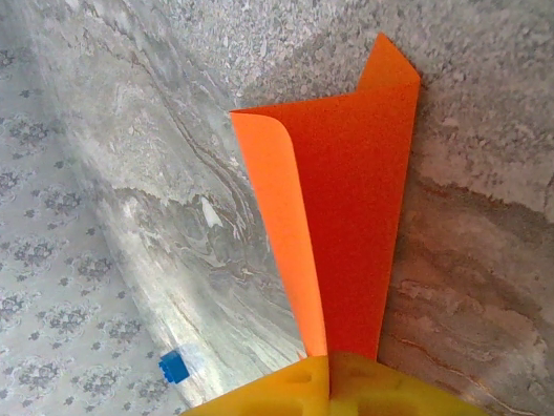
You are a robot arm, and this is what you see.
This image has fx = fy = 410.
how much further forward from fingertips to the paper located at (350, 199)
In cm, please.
1.4 cm
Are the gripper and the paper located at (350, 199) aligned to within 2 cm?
nope
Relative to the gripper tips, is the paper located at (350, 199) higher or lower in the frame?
higher
